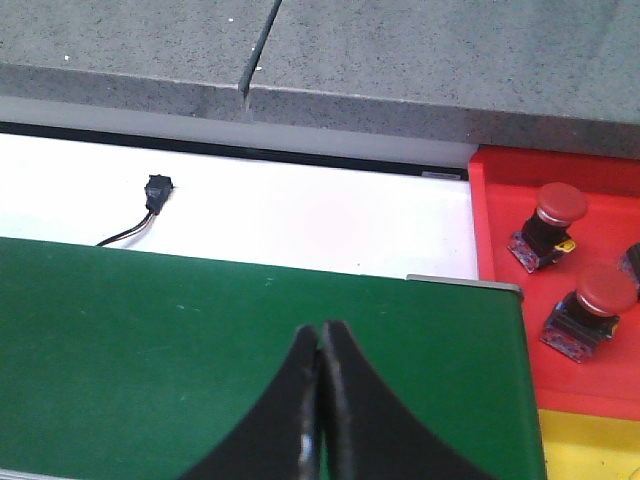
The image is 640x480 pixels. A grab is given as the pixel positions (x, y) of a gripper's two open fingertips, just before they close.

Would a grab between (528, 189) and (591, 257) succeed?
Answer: Yes

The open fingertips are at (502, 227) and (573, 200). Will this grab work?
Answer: Yes

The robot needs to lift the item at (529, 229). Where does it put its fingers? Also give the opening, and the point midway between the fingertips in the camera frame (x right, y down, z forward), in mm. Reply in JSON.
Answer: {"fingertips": [[513, 208], [586, 242]], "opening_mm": 59, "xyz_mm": [185, -3, 396]}

